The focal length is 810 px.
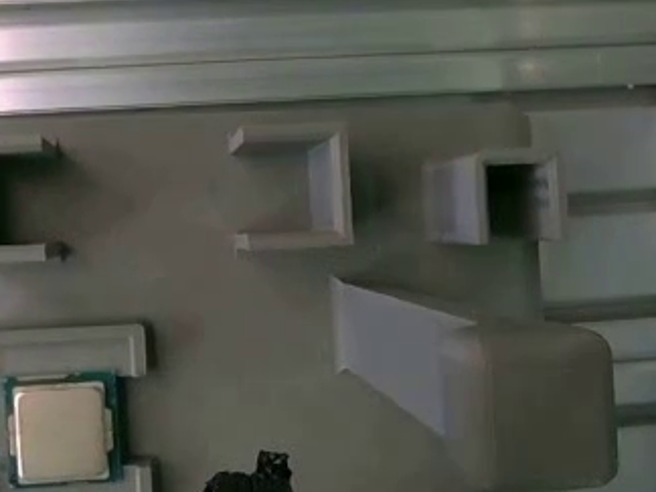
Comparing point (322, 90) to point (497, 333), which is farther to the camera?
point (322, 90)

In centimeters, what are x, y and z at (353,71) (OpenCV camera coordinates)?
(0.9, -6.4, 29.7)

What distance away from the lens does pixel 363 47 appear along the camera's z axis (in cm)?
29.8

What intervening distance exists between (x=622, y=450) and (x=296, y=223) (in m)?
0.151

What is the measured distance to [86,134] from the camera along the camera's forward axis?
27.2cm

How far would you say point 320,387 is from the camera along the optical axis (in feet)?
0.957

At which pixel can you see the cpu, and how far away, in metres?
(59, 430), 0.259 metres

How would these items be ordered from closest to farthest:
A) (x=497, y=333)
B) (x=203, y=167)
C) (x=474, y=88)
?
(x=497, y=333), (x=203, y=167), (x=474, y=88)

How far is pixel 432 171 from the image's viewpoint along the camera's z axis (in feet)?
0.953

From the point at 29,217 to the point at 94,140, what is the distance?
0.035 metres

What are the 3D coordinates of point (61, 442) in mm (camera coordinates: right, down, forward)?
(-88, 65, 260)

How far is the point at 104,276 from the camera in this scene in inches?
10.80

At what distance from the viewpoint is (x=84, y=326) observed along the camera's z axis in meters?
0.264

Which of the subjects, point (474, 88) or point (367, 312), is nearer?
point (367, 312)

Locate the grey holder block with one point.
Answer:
(225, 324)

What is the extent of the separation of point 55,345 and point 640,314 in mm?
218

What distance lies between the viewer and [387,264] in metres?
0.296

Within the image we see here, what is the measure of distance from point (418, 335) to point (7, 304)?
0.145 metres

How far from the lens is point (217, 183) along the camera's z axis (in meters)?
0.282
